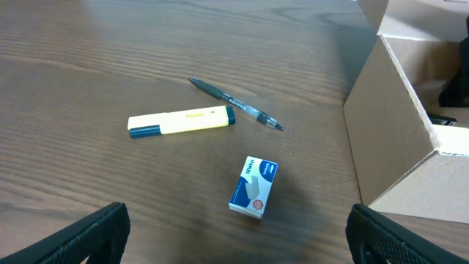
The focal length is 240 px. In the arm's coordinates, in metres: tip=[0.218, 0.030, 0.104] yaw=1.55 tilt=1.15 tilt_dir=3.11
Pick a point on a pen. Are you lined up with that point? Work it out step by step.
Pen: at (264, 119)
Going straight down, the gripper lands: below the picture
Error right in the picture ≈ 0.037 m
Error up in the picture ≈ 0.154 m
Picture right, in the arm's axes = (cos(yaw), sin(yaw)) = (cos(1.55), sin(1.55)) = (0.021, 1.000)
Picture up, in the arm's axes = (-sin(yaw), cos(yaw)) = (-1.000, 0.021)
Move = error right × picture right + error up × picture up = 0.037 × (0.021, 1.000) + 0.154 × (-1.000, 0.021) = (-0.153, 0.040) m
Goal = tip + move = (0.218, 0.030) + (-0.153, 0.040) = (0.065, 0.070) m
Distance to move = √((-0.153)² + 0.040²) = 0.158 m
Lined up (within 0.02 m)? 0.158 ≥ 0.02, so no
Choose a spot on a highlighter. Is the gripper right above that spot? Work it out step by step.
Highlighter: at (196, 119)
Going straight down, the gripper lands: below the picture
Error right in the picture ≈ -0.041 m
Error up in the picture ≈ 0.145 m
Picture right, in the arm's axes = (cos(yaw), sin(yaw)) = (cos(1.55), sin(1.55)) = (0.021, 1.000)
Picture up, in the arm's axes = (-sin(yaw), cos(yaw)) = (-1.000, 0.021)
Move = error right × picture right + error up × picture up = -0.041 × (0.021, 1.000) + 0.145 × (-1.000, 0.021) = (-0.146, -0.038) m
Goal = tip + move = (0.218, 0.030) + (-0.146, -0.038) = (0.072, -0.008) m
Distance to move = √((-0.146)² + (-0.038)²) = 0.151 m
Lined up (within 0.02 m)? 0.151 ≥ 0.02, so no
